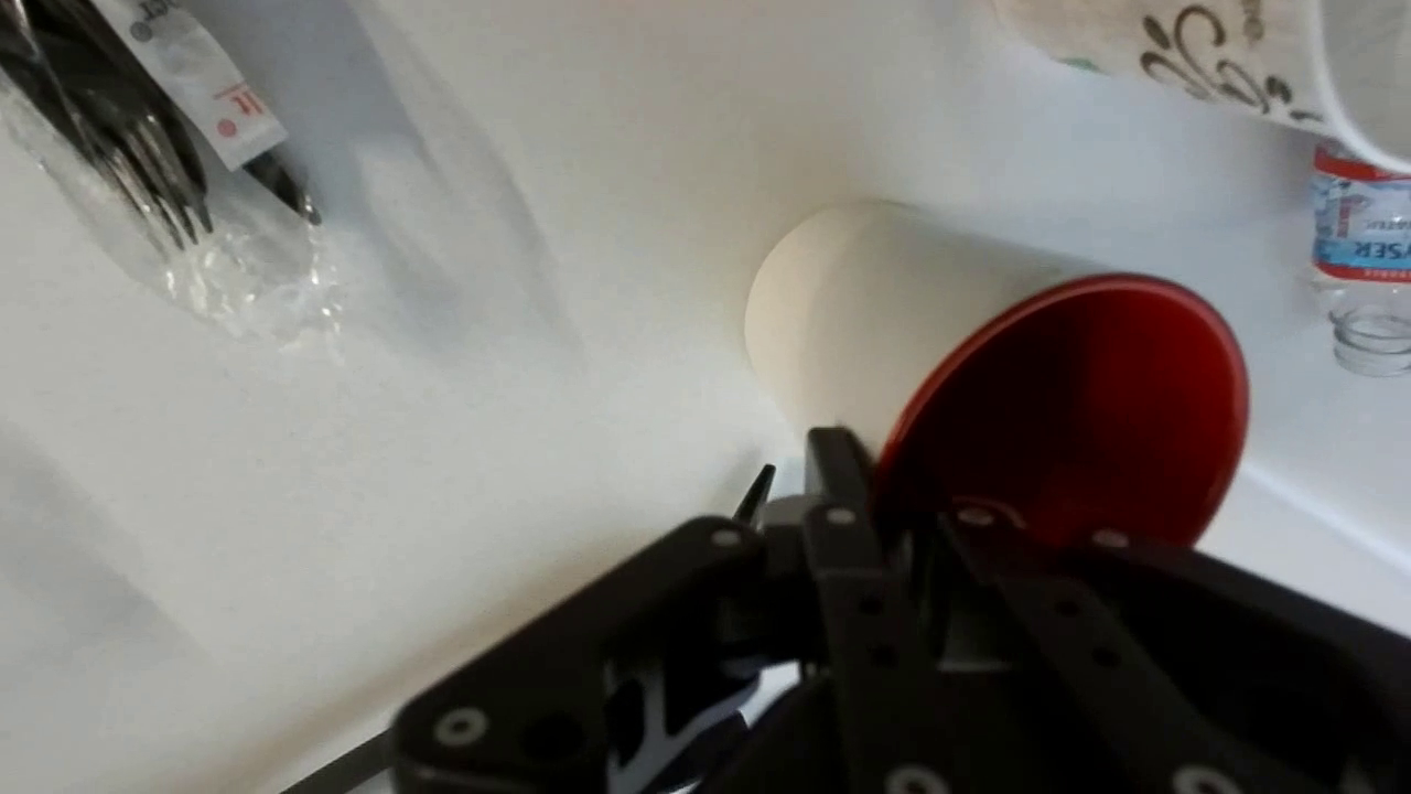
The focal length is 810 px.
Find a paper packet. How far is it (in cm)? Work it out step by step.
Pixel: (189, 71)
Endpoints: (163, 91), (218, 44)
Size in the image = √((218 - 163)² + (91 - 44)²) = 72 px
Actual size ≈ 1.5 cm
Distance from the camera = focal length · actual size / size in the image = 810 · 1.5 / 72 = 16.9 cm
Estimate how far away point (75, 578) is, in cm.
22.7
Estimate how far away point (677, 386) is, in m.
0.251
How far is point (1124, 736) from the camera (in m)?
0.075
